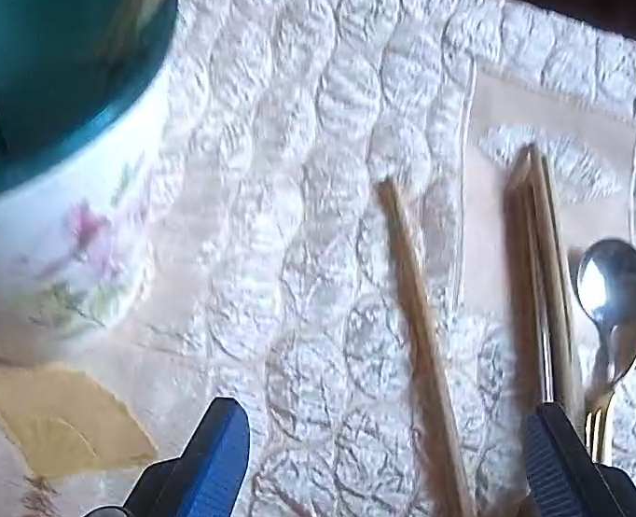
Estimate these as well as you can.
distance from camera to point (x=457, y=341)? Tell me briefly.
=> It's 225 mm away.
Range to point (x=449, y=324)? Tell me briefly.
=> 228 mm.
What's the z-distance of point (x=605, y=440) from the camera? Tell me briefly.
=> Looks like 206 mm.
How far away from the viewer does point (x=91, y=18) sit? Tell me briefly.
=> The camera is 160 mm from point (x=91, y=18).
